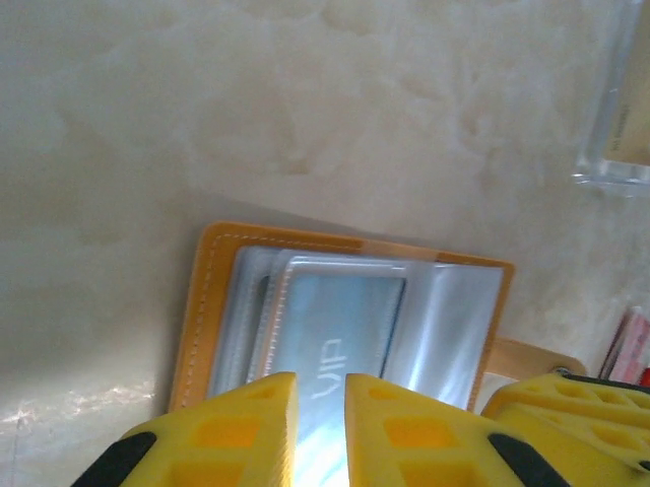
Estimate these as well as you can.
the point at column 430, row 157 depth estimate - 15.4cm
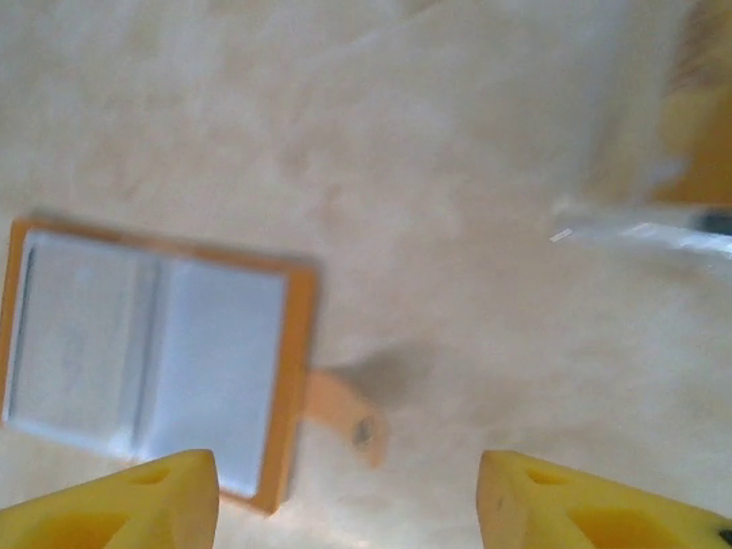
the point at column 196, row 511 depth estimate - 8.0cm
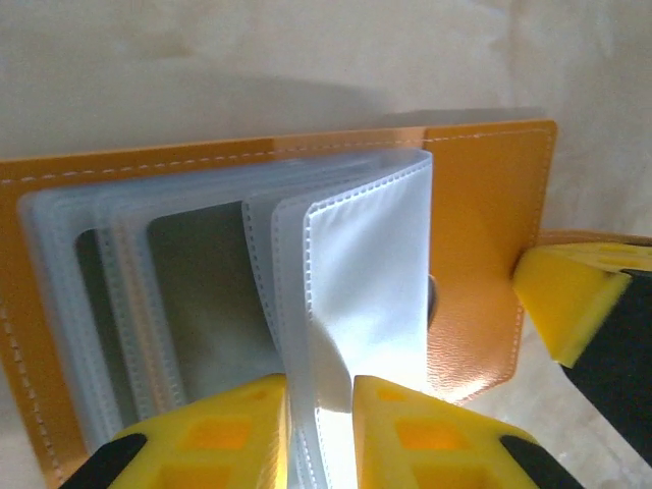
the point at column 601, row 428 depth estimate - 24.8cm
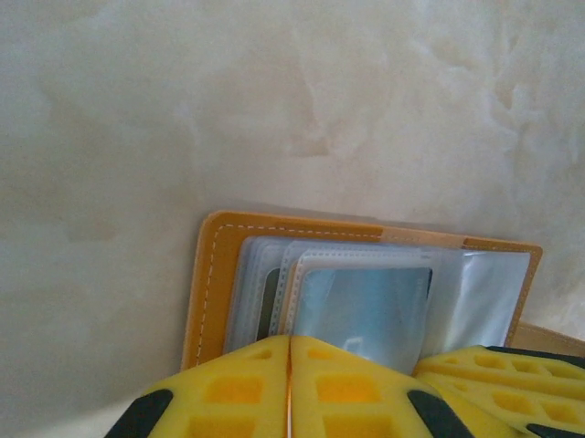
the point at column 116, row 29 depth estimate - 6.7cm
